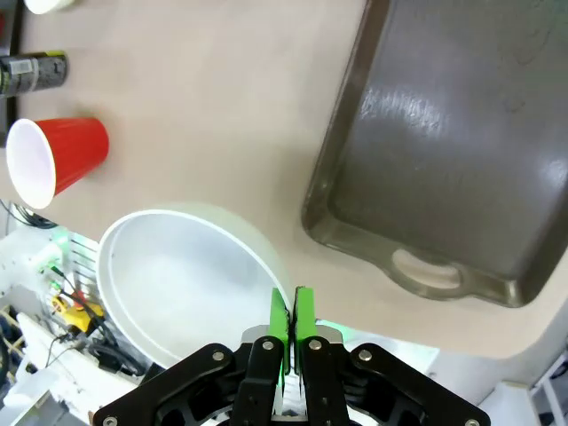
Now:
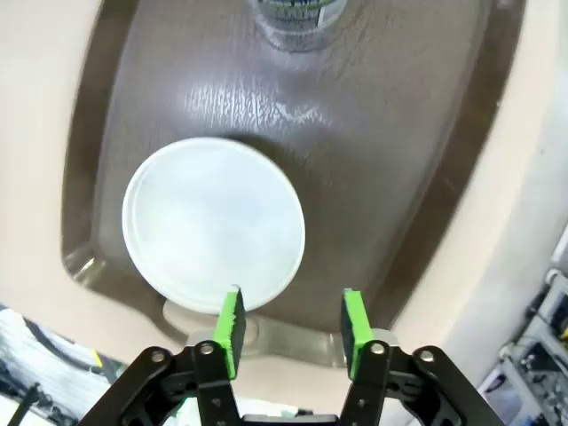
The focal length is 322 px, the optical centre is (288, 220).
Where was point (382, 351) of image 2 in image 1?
on the gripper
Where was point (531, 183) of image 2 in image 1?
out of view
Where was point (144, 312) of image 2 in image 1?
[377, 261]
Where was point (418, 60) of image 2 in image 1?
out of view
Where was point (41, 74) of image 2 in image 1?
[276, 43]
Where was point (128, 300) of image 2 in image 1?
[361, 251]
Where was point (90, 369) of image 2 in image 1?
hidden
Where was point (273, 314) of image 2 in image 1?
[471, 261]
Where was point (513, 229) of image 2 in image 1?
out of view
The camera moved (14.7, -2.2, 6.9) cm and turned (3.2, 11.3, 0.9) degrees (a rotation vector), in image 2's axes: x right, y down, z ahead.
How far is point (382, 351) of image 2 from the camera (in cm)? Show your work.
Same point in image 1: it moves with the camera, so can't triangulate
Depth ≈ 9.8 cm
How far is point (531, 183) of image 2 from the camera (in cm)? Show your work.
Same point in image 1: out of view, so can't triangulate
Depth ≈ 115.0 cm
